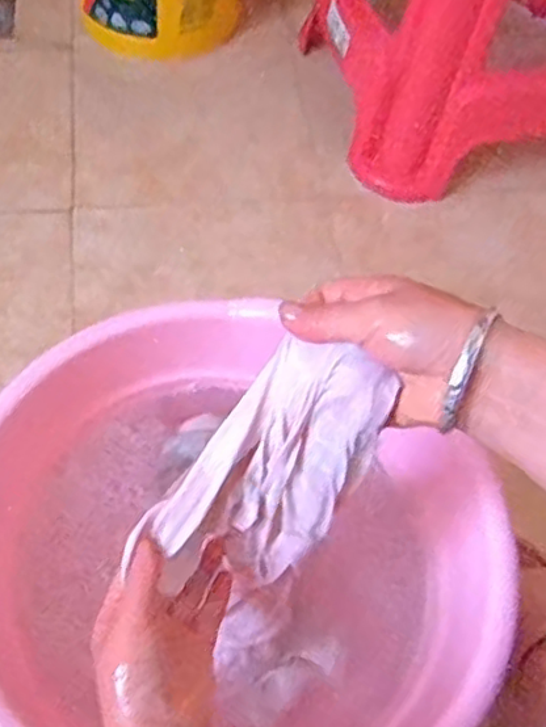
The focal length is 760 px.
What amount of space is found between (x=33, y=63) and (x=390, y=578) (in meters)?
0.869

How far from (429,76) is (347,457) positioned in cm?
71.0

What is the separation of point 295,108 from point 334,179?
0.149 metres

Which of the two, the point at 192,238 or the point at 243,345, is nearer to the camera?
the point at 243,345

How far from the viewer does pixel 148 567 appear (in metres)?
0.414

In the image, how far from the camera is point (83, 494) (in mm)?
604

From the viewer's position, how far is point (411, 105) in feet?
3.255

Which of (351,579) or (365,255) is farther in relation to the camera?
(365,255)

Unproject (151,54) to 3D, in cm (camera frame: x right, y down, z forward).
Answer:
(-17.3, -42.8, 109.2)

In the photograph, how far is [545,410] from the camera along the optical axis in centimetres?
34.3

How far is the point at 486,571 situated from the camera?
0.587m

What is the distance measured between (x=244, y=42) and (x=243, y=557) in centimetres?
87.7

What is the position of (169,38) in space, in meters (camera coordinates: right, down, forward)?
(-0.143, -0.436, 1.060)

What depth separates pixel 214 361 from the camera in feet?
2.142

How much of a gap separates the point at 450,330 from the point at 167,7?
835mm

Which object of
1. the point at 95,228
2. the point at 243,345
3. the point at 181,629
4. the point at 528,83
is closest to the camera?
the point at 181,629

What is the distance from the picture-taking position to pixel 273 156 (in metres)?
1.025

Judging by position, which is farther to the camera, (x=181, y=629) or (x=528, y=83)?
(x=528, y=83)

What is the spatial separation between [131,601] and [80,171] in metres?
0.704

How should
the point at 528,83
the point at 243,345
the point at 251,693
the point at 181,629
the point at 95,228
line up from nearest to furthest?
1. the point at 181,629
2. the point at 251,693
3. the point at 243,345
4. the point at 95,228
5. the point at 528,83

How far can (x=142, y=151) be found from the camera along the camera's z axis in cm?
99.6

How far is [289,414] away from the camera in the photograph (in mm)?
401

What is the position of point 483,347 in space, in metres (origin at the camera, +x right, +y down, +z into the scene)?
(0.091, -0.006, 0.348)
